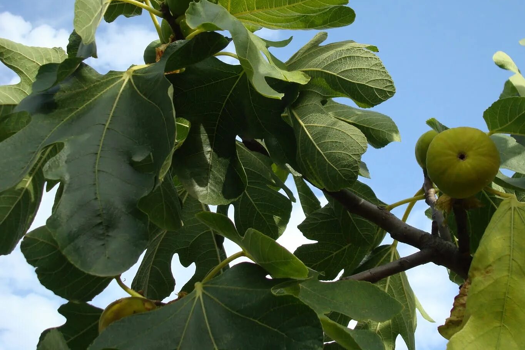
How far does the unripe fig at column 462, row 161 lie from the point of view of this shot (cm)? 56.9 centimeters
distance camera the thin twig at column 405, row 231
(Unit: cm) 64.5 centimeters
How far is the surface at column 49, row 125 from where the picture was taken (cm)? 56.8 centimeters
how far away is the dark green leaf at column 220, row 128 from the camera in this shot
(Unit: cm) 63.4 centimeters
